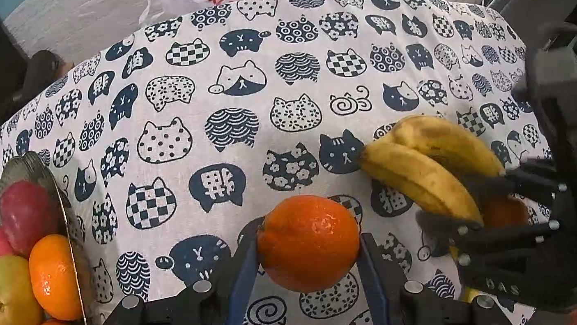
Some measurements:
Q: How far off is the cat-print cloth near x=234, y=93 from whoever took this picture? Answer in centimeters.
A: It's 19.1 centimeters away.
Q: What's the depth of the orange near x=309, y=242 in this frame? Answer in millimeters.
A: About 99 millimeters from the camera.
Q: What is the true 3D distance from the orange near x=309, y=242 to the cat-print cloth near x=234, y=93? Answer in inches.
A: The distance is about 5.6 inches.
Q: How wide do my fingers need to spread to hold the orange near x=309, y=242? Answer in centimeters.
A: Approximately 4.4 centimeters.
